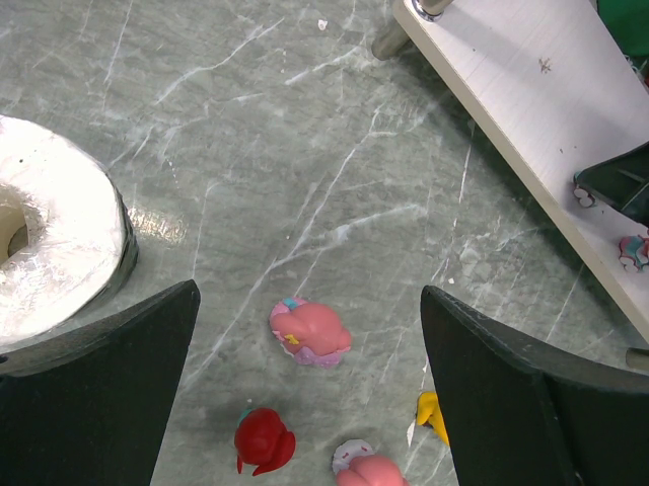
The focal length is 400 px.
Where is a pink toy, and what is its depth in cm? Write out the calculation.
Position in the image: (309, 331)
Opposite edges: (288, 352), (331, 309)
Apparent size = √((331 - 288)² + (352 - 309)²) = 61 px
Actual size ≈ 4.1 cm
Distance from the camera = focal length × actual size / apparent size = 400 × 4.1 / 61 = 26.9 cm
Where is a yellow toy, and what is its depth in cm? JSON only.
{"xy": [429, 412], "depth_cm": 33.4}
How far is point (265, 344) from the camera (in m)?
0.301
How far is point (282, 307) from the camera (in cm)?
29.5
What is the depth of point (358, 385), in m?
0.329
